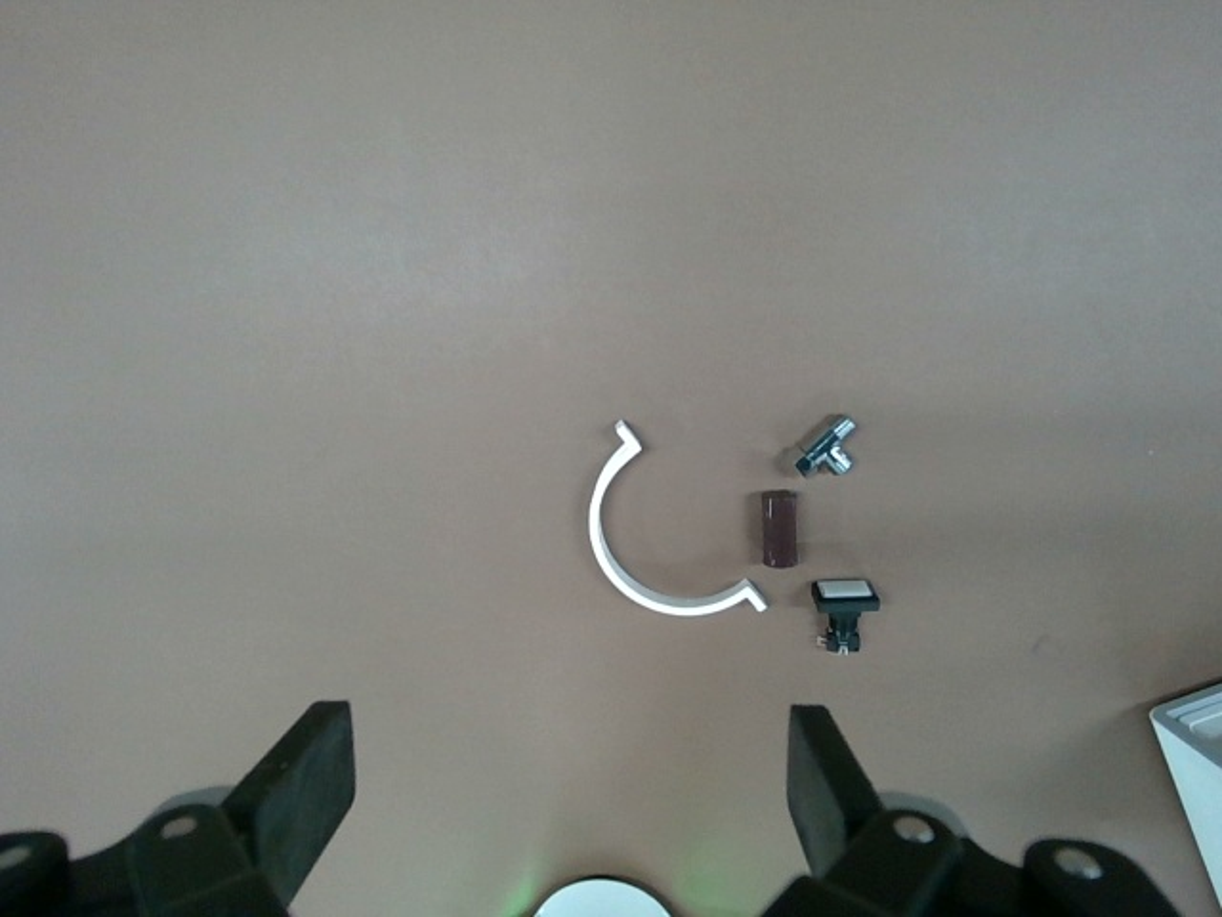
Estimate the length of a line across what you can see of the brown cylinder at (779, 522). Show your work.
Actual size ≈ 6.2 cm
Edges: (779, 491), (779, 566)
Size in the image = 566 - 491 = 75 px
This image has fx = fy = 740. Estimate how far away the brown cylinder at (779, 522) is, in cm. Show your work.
Depth = focal length · actual size / size in the image = 740 · 6.2 / 75 = 61.2 cm
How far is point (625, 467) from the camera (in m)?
0.634
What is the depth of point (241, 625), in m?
0.686
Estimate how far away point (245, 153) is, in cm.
60.4
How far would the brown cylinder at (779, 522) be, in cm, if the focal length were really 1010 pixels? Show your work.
Depth = focal length · actual size / size in the image = 1010 · 6.2 / 75 = 83.5 cm
